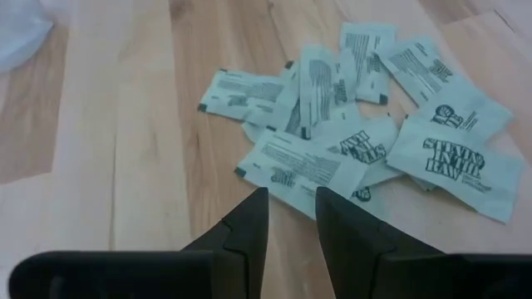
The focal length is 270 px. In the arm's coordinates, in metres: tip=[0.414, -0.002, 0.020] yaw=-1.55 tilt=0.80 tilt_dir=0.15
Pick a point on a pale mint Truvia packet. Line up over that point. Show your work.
Pale mint Truvia packet: at (435, 153)
Where the gripper would land: (297, 217)
Gap right in the picture ≈ 0.076 m
Gap up in the picture ≈ 0.031 m
Picture right, in the arm's axes = (cos(yaw), sin(yaw)) = (cos(-1.55), sin(-1.55)) = (0.021, -1.000)
Picture up, in the arm's axes = (-sin(yaw), cos(yaw)) = (1.000, 0.021)
Move = gap right × picture right + gap up × picture up = 0.076 × (0.021, -1.000) + 0.031 × (1.000, 0.021) = (0.033, -0.075) m
New position = tip + move = (0.414, -0.002) + (0.033, -0.075) = (0.447, -0.077) m
Distance to move = √(0.033² + (-0.075)²) = 0.082 m
Lined up already (within 0.02 m)? 0.082 ≥ 0.02, so no
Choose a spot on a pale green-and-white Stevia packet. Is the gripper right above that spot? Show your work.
Pale green-and-white Stevia packet: at (366, 37)
Where the gripper would land: (297, 217)
Gap right in the picture ≈ 0.055 m
Gap up in the picture ≈ 0.122 m
Picture right, in the arm's axes = (cos(yaw), sin(yaw)) = (cos(-1.55), sin(-1.55)) = (0.021, -1.000)
Picture up, in the arm's axes = (-sin(yaw), cos(yaw)) = (1.000, 0.021)
Move = gap right × picture right + gap up × picture up = 0.055 × (0.021, -1.000) + 0.122 × (1.000, 0.021) = (0.123, -0.052) m
New position = tip + move = (0.414, -0.002) + (0.123, -0.052) = (0.537, -0.054) m
Distance to move = √(0.123² + (-0.052)²) = 0.134 m
Lined up (within 0.02 m)? 0.134 ≥ 0.02, so no
